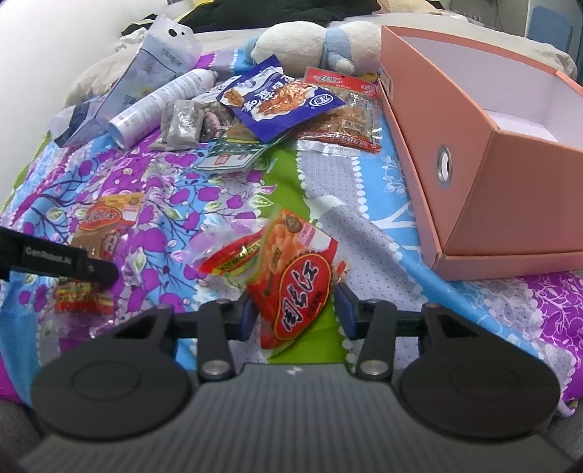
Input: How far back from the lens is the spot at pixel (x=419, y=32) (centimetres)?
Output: 27.3 centimetres.
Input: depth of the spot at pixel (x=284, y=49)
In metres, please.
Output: 0.353 metres.
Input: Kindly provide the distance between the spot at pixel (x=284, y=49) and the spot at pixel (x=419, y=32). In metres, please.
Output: 0.204 metres.
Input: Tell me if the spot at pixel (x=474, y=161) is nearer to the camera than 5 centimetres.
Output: Nope.
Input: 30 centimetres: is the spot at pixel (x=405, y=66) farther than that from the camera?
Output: Nope.
